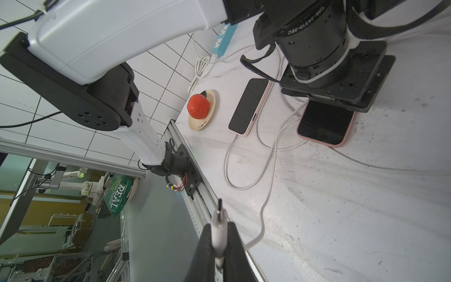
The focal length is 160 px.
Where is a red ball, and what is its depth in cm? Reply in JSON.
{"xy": [198, 106], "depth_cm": 53.1}
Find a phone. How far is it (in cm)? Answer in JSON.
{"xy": [326, 120], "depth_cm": 26.9}
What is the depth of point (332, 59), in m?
0.16
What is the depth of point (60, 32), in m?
0.14
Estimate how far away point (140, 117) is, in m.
0.29
